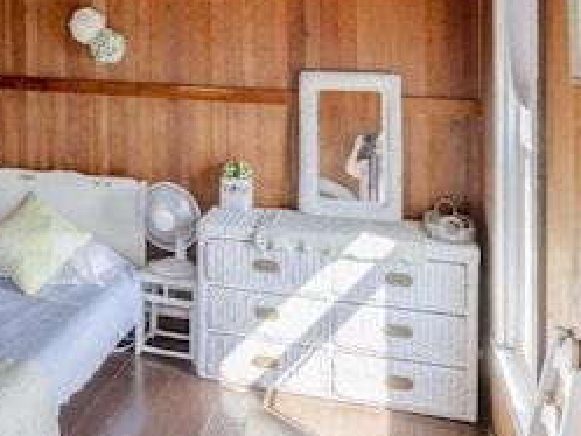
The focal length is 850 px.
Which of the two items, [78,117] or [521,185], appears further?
[78,117]

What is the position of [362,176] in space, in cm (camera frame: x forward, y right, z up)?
(433, 34, 21)

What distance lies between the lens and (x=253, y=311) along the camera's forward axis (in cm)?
414

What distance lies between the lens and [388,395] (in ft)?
13.3

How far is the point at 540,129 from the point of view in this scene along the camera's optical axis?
8.63 ft

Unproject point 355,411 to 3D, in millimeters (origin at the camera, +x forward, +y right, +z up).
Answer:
(4041, 281, -887)

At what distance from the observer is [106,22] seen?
175 inches

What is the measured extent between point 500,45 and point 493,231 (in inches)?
30.7

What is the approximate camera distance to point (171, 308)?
4517 millimetres

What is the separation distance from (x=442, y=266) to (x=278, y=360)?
35.0 inches

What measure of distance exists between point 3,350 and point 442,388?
196cm

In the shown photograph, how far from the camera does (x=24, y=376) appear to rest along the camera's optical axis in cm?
305

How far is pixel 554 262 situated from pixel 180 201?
2.30 meters

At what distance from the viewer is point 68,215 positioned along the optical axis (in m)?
4.54

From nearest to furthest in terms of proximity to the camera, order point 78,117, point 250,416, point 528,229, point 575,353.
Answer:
point 575,353
point 528,229
point 250,416
point 78,117

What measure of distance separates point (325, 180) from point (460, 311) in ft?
3.06

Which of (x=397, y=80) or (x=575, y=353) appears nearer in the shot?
(x=575, y=353)

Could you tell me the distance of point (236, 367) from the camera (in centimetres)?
421

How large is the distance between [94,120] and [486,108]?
2.03 meters

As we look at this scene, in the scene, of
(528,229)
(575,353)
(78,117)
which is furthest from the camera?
(78,117)

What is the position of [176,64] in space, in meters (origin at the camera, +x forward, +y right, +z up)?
(4.45, -0.61, 0.82)

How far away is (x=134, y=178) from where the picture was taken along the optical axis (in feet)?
14.9

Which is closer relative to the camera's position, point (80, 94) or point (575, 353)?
point (575, 353)
